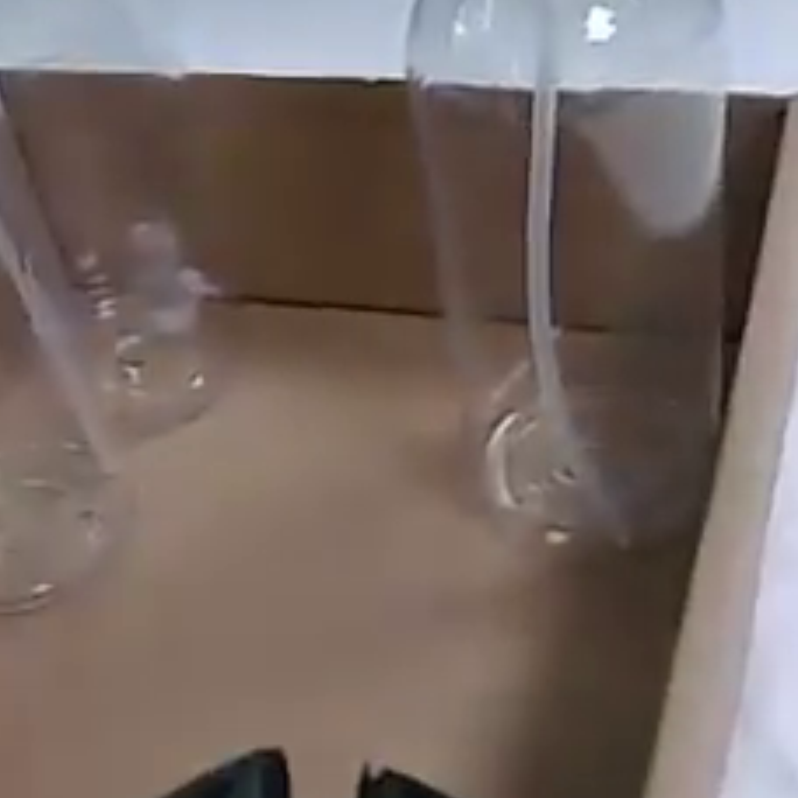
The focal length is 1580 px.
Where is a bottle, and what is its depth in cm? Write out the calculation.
Location: (568, 43)
Endpoints: (418, 141), (722, 141)
Apparent size = 722 - 418 = 304 px
True size ~ 4.0 cm
Distance from the camera = focal length * true size / apparent size = 1580 * 4.0 / 304 = 20.8 cm
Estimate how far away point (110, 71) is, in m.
0.243
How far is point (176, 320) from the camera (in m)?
0.296
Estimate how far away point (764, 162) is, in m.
0.243
